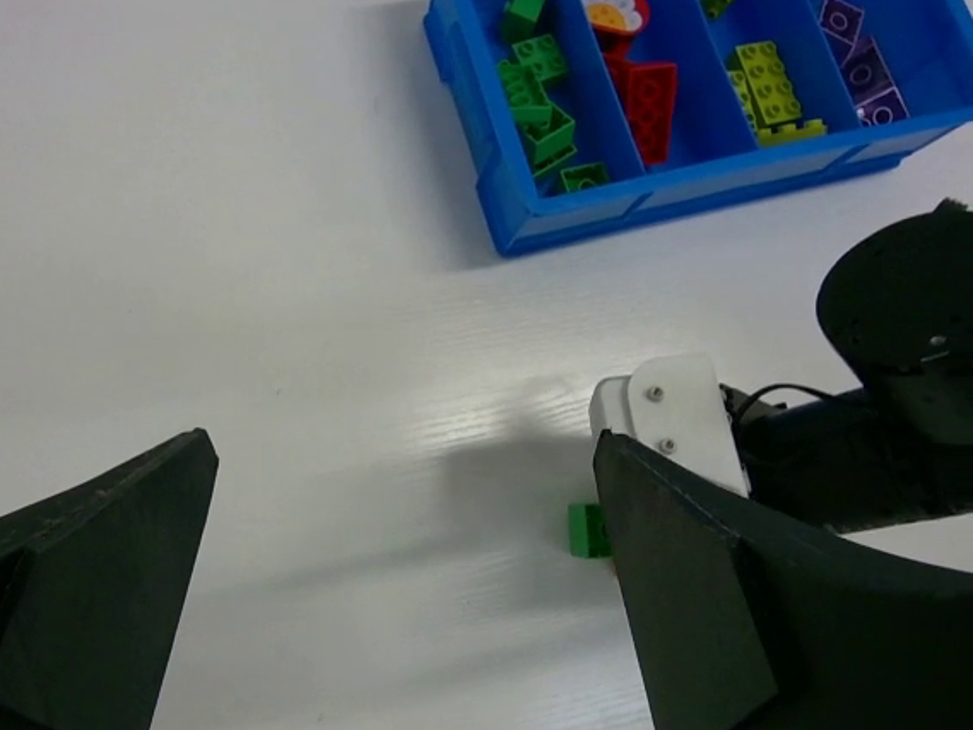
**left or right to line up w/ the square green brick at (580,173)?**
right

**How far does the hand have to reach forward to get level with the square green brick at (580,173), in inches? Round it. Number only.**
12

